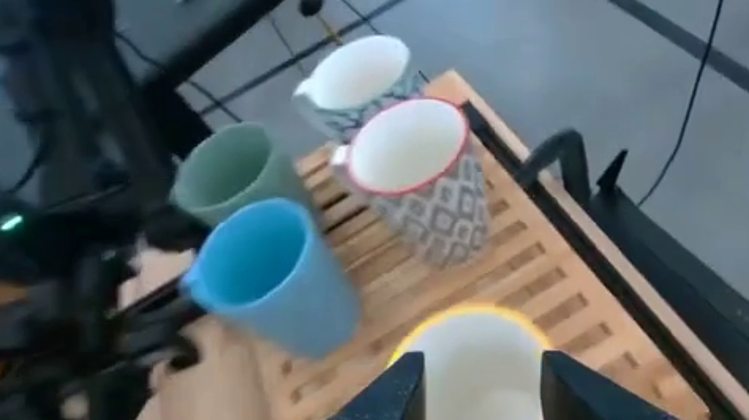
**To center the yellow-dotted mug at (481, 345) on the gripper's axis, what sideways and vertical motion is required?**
0.4 inches to the right and 2.7 inches down

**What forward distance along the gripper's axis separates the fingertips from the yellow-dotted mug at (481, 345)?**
around 5.7 inches

